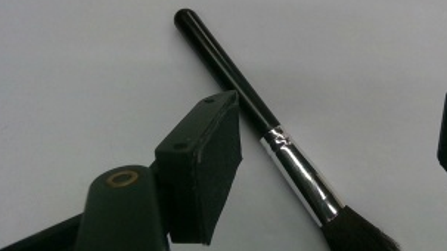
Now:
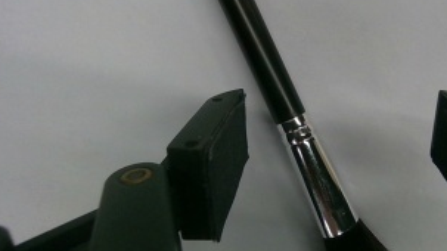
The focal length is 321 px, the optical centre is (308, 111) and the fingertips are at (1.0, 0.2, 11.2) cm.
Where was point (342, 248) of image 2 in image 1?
[337, 232]
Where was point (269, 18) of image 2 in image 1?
[240, 66]
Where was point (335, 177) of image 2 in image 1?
[317, 173]
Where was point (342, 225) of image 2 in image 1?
[330, 212]
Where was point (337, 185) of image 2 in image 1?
[319, 179]
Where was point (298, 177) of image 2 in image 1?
[287, 180]
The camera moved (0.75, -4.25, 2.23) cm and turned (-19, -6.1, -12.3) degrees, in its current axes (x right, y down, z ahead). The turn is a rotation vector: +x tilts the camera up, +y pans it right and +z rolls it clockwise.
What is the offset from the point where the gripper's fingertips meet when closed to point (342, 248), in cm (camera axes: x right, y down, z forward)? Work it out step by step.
In image 1: (337, 232)
Lens distortion: small
With the camera's turn undone = (337, 232) rotated by (19, 6.1, 12.3) degrees = (355, 128)
Disparity in y = 128 − 248 = -120 px
Pixels from centre = 128 − 111 = 17 px
Depth = (focal length × move down − pixels from centre × move ahead) / disparity = (321 × (-4.25) − 17 × 2.23) / (-120) = (-1364.25 − 37.91) / (-120) = -1402.16 / (-120) = 11.7 cm
Right of the camera = (x − centre x) × depth / focal length = (342 − 308) × 11.7 / 321 = 1.2 cm
Down from the camera = (y − centre y) × depth / focal length = (248 − 111) × 11.7 / 321 = 5.0 cm
Offset = (right, down, depth) − fingertips = (1.2, 5.0, 11.7) − (1.0, 0.2, 11.2) = (0.2, 4.8, 0.5) cm
Between the fingers? no
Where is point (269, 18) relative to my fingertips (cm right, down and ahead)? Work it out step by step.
In image 1: (240, 66)
Lens distortion: small
With the camera's turn undone = (240, 66) rotated by (19, 6.1, 12.3) degrees = (294, -62)
Disparity in y = -62 − 18 = -80 px
Pixels from centre = -62 − 111 = -173 px
Depth = (focal length × move down − pixels from centre × move ahead) / disparity = (321 × (-4.25) − (-173) × 2.23) / (-80) = (-1364.25 − (-385.79)) / (-80) = -978.46 / (-80) = 12.2 cm
Right of the camera = (x − centre x) × depth / focal length = (269 − 308) × 12.2 / 321 = -1.5 cm
Down from the camera = (y − centre y) × depth / focal length = (18 − 111) × 12.2 / 321 = -3.5 cm
Offset = (right, down, depth) − fingertips = (-1.5, -3.5, 12.2) − (1.0, 0.2, 11.2) = (-2.5, -3.7, 1.0) cm
Between the fingers? no
